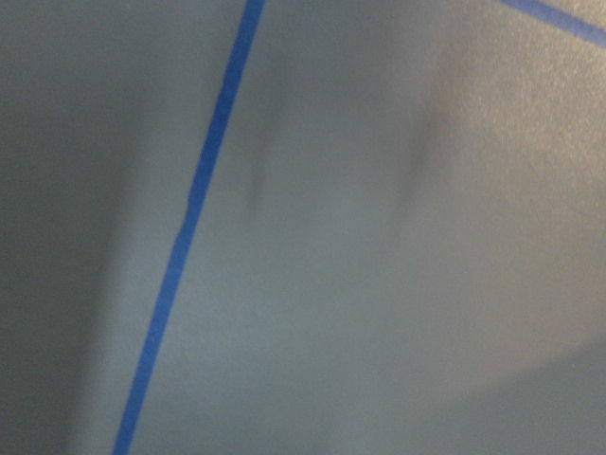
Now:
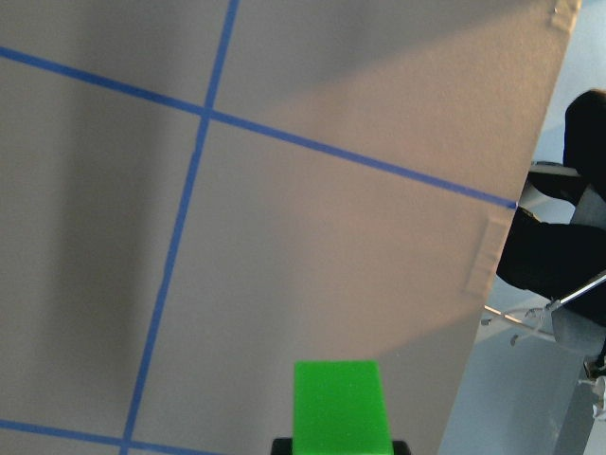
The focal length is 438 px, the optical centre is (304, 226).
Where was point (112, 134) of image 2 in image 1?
out of view
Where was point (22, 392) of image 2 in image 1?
out of view
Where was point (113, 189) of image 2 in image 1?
out of view
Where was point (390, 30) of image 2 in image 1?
out of view
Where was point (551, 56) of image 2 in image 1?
out of view
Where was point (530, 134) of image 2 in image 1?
out of view
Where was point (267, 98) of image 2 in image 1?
out of view
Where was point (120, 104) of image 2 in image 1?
out of view
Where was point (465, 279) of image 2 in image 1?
out of view
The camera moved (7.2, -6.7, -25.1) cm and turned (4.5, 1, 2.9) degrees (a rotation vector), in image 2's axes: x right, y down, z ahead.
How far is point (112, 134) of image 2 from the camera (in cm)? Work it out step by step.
In image 1: out of view, so can't triangulate
Estimated depth ≈ 48.0 cm
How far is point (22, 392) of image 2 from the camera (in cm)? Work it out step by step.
In image 1: out of view, so can't triangulate
Estimated depth ≈ 50.1 cm
